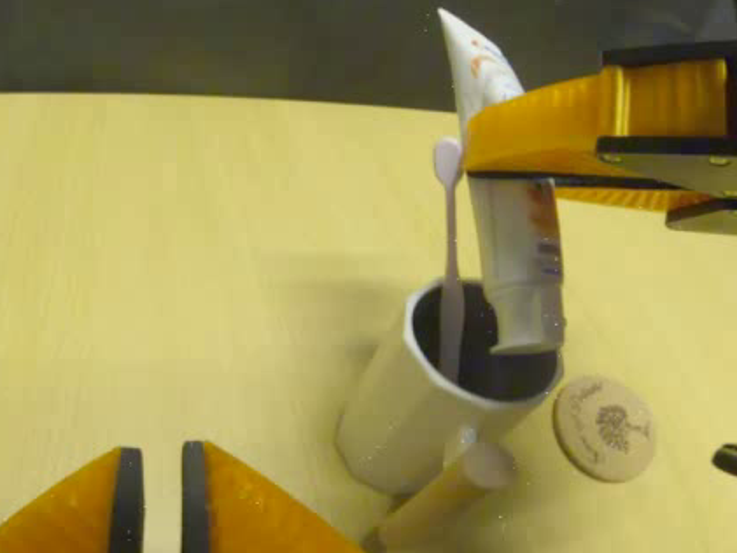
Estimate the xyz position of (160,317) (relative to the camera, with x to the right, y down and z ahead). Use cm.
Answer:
(-13.6, 3.3, 35.2)

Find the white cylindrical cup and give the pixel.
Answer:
(431, 398)

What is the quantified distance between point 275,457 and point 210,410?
2.00 inches

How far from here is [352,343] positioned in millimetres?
390

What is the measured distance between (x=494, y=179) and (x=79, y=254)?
0.297 metres

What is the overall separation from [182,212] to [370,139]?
0.883ft

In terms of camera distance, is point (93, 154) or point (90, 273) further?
point (93, 154)

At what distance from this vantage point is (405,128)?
667mm

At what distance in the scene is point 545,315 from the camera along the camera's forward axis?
0.235 m

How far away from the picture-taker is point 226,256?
41.6 cm

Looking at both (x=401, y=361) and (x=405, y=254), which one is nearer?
(x=401, y=361)

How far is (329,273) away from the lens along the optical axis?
437 millimetres

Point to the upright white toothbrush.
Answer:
(447,249)

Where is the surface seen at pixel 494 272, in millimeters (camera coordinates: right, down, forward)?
(55, -1, 240)

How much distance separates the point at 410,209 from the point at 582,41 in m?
0.438

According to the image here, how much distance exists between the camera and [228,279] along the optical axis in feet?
1.310

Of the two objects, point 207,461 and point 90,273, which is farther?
point 90,273

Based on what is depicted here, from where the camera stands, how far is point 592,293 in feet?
1.703

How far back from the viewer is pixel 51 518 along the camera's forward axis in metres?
0.095
